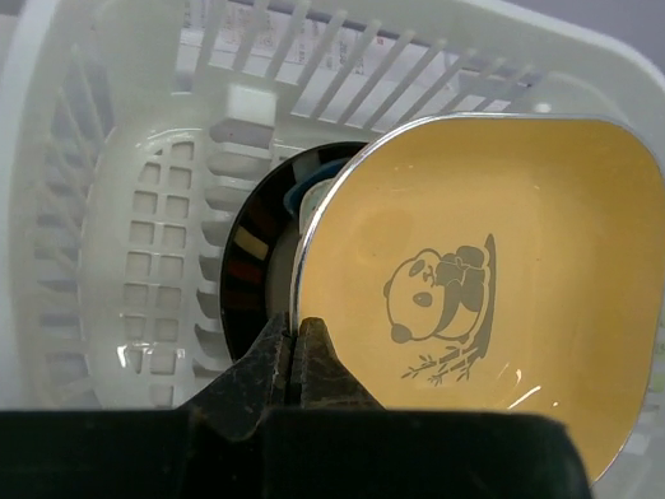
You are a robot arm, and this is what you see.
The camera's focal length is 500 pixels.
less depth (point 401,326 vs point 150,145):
Point 401,326.
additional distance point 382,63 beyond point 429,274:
141 mm.
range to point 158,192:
349 mm.
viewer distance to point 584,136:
168 mm.
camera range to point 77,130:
256 mm.
